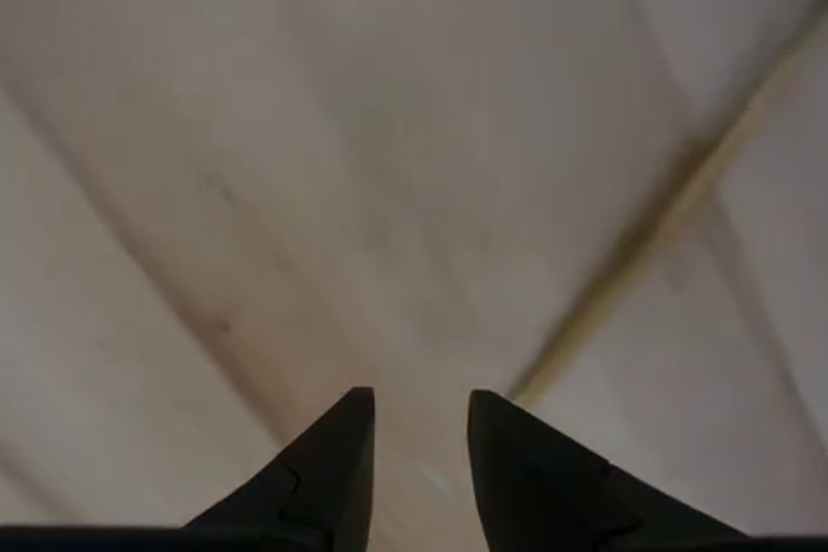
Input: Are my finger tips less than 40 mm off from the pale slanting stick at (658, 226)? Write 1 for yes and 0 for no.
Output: 0
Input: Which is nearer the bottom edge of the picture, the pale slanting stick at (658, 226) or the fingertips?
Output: the fingertips
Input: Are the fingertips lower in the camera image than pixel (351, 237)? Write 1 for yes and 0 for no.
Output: 1
